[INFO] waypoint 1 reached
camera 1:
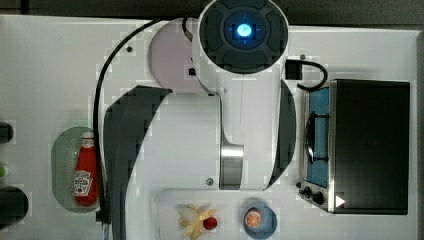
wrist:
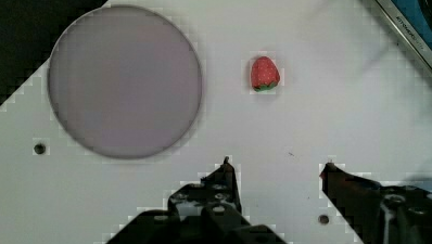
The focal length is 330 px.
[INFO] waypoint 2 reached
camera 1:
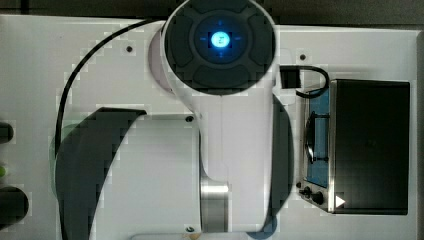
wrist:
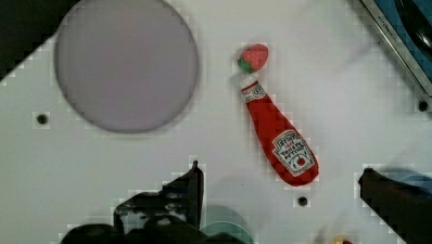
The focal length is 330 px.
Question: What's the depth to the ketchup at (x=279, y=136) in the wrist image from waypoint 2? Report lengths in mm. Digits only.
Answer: 512

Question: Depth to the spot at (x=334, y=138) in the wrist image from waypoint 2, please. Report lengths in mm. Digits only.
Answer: 544

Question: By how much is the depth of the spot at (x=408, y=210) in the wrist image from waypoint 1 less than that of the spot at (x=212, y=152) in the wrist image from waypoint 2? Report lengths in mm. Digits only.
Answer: 421

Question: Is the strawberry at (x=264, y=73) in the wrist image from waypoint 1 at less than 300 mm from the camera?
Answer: No

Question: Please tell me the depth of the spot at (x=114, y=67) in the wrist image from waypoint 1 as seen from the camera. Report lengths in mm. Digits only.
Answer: 485

